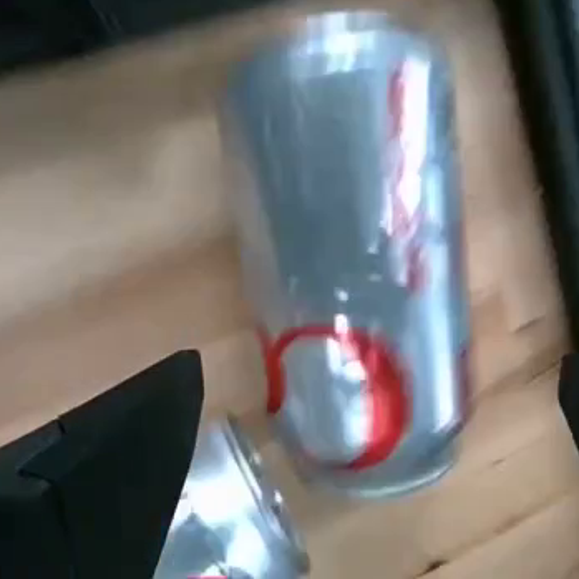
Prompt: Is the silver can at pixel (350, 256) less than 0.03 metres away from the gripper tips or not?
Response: no

